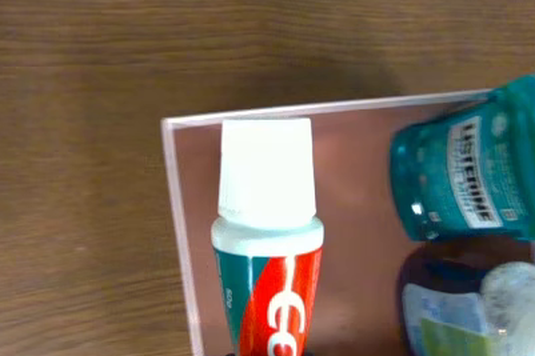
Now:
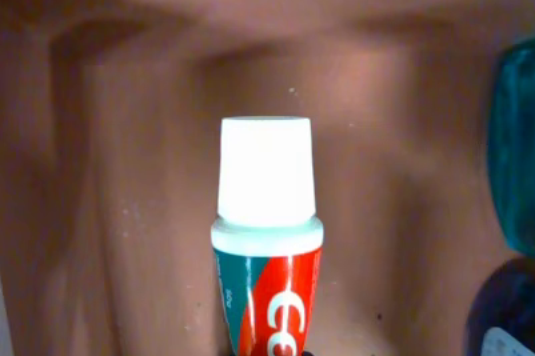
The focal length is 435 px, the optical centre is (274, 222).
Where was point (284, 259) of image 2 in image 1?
moved
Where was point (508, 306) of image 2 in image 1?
[416, 272]
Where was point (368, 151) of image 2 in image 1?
[325, 193]
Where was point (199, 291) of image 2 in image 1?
hidden
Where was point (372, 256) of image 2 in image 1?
[335, 252]
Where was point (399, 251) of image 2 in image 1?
[350, 248]
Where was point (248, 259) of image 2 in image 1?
moved
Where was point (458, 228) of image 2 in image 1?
[382, 233]
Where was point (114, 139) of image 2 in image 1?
[187, 197]
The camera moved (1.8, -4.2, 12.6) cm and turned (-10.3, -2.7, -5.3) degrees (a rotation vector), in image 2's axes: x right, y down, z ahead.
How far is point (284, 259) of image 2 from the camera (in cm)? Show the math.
Match in image 1: it moved, so can't triangulate
Depth by eye ≈ 7.5 cm
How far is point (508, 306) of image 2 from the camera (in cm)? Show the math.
Match in image 1: (416, 272)
Lens distortion: small
With the camera's turn undone = (416, 272) rotated by (10.3, 2.7, 5.3) degrees = (436, 208)
Parallax in y = 208 - 306 = -98 px
Pixels from centre = 208 - 222 = -14 px
Depth = (focal length * move down - pixels from centre * move ahead) / parallax = (435 * (-4.2) - (-14) * 12.6) / (-98) = (-1827 - (-176.4)) / (-98) = -1650.6 / (-98) = 16.8 cm
